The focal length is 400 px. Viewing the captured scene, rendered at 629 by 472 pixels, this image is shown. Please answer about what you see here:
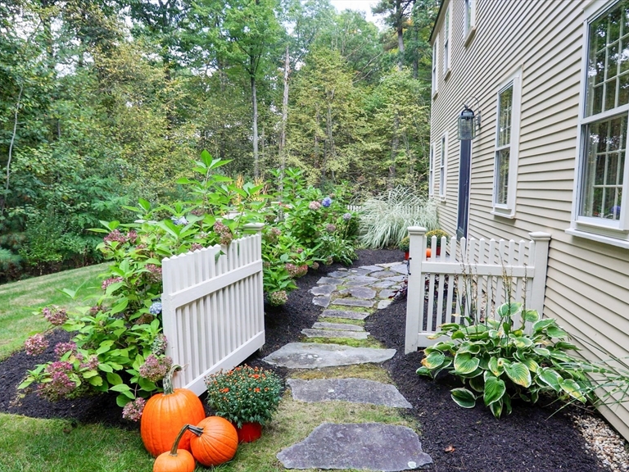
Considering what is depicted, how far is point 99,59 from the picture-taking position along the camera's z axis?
972 cm

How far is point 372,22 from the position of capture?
20.6m

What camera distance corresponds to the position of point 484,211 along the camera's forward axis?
521cm

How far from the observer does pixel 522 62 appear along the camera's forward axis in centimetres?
398

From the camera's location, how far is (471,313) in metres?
2.69

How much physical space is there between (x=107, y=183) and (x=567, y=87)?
8462 mm

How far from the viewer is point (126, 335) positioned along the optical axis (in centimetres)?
229

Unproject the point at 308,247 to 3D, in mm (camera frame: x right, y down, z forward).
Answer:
(-78, 162, 5838)

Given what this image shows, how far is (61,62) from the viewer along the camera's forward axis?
8.75 metres

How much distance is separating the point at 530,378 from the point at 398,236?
6409 mm

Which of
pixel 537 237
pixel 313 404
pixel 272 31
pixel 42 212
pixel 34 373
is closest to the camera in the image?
pixel 34 373

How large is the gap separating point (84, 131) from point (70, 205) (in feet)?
5.21

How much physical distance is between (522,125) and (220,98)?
1484 cm

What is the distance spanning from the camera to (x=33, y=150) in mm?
7586

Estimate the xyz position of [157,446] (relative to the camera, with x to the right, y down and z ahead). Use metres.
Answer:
(-0.73, 0.99, 1.92)

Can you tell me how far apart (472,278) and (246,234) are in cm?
181

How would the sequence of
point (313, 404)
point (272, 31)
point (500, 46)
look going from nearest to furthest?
point (313, 404), point (500, 46), point (272, 31)

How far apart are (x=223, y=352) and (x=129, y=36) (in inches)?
434

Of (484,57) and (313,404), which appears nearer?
(313,404)

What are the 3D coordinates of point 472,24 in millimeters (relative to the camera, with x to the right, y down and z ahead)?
(2513, -3347, 6137)

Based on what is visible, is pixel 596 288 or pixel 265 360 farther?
pixel 265 360

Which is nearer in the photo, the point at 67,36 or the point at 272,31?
the point at 67,36

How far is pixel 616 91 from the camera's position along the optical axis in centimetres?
228
